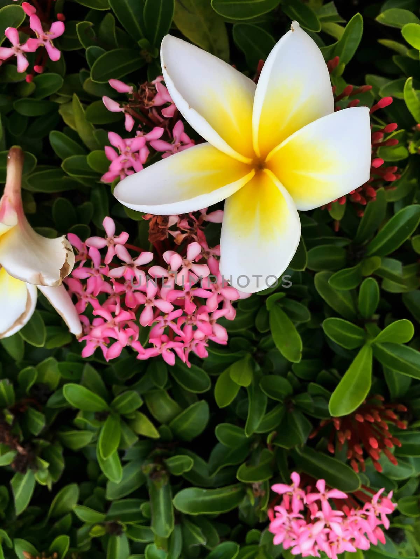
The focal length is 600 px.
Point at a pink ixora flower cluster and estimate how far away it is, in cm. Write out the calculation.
Location: (151, 296)
Edge pixels: (67, 284), (247, 296)
Size in pixels = sqrt((247 - 67)^2 + (296 - 284)^2) = 180 px
Real size: about 5.8 cm
Depth = focal length * real size / size in pixels = 600 * 5.8 / 180 = 19.3 cm
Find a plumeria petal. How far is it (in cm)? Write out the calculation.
Location: (184, 181)
Edge pixels: (116, 197), (249, 167)
Size in pixels = sqrt((249 - 116)^2 + (197 - 167)^2) = 136 px
Real size: about 3.8 cm
Depth = focal length * real size / size in pixels = 600 * 3.8 / 136 = 16.8 cm
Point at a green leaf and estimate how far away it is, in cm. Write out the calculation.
Location: (352, 385)
Edge pixels: (336, 416), (371, 348)
Size in pixels = sqrt((371 - 336)^2 + (416 - 348)^2) = 76 px
Real size: about 2.8 cm
Depth = focal length * real size / size in pixels = 600 * 2.8 / 76 = 22.1 cm
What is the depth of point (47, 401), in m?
0.252
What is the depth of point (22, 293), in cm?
19.2
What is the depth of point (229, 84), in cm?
17.4
